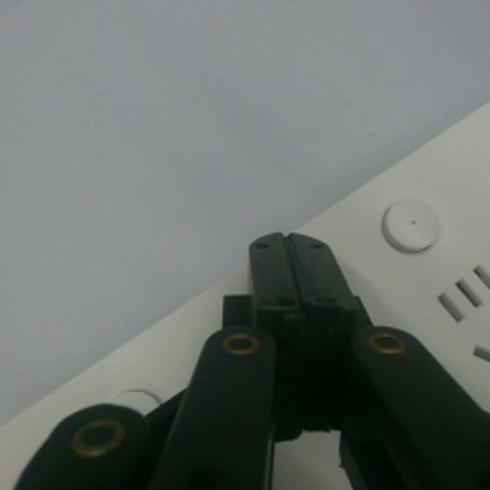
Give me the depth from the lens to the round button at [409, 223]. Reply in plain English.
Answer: The camera is 11.5 cm from the round button at [409, 223].
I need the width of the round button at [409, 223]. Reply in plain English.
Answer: Maybe 1.4 cm.
